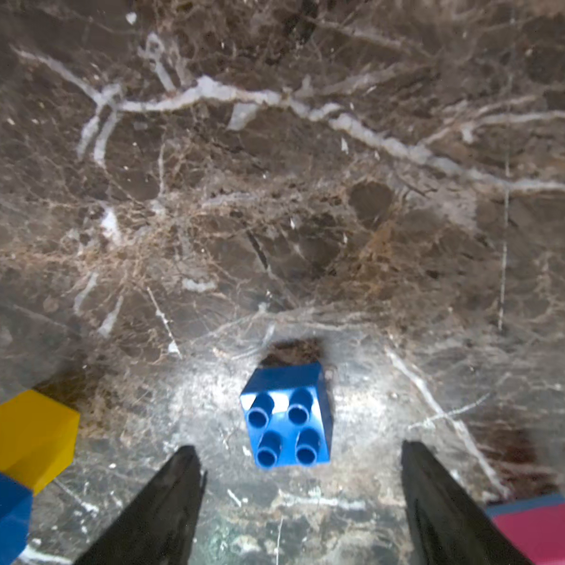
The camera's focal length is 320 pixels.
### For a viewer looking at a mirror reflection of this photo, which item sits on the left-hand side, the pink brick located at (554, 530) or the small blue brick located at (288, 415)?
The pink brick

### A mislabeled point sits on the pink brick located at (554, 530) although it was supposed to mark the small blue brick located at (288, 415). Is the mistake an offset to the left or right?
Right

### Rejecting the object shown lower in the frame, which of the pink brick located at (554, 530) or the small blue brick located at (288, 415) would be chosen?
The small blue brick

